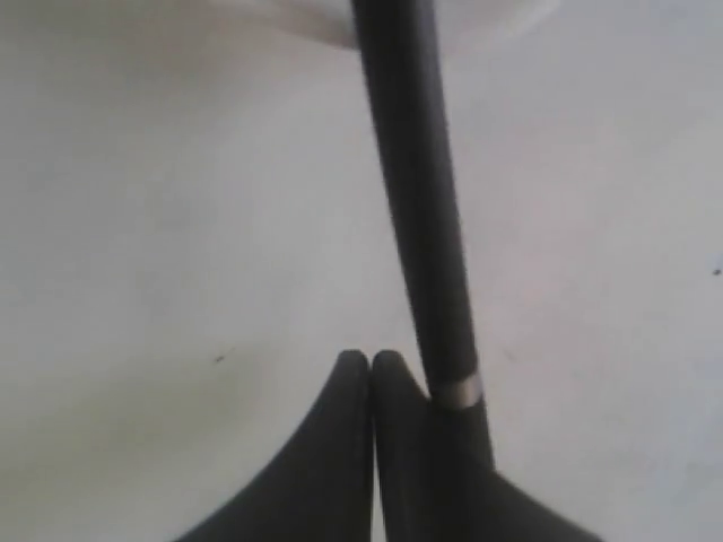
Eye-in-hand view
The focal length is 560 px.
What's the camera's distance to the spot at pixel [333, 112]?
[A] 8.9 inches
[B] 4.5 inches
[C] 17.6 inches
Answer:
B
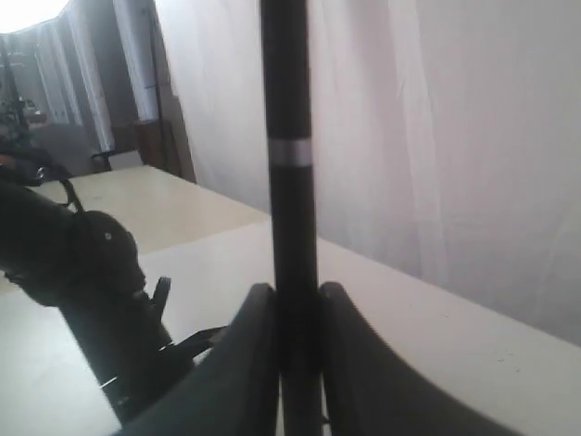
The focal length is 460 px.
What's the camera's distance to the spot at pixel [50, 287]?
[A] 28.3 inches
[B] 8.6 inches
[C] 19.0 inches
[D] 12.8 inches
Answer:
D
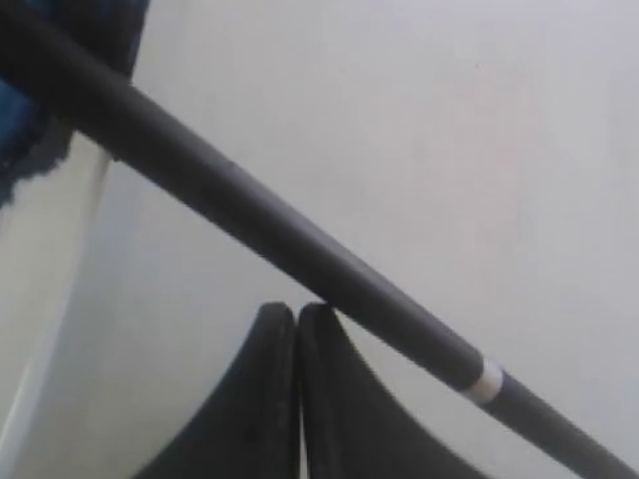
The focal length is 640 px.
What's the camera's distance to the spot at pixel [219, 127]?
[A] 5.6 inches
[B] 22.4 inches
[C] 11.2 inches
[D] 2.8 inches
Answer:
A
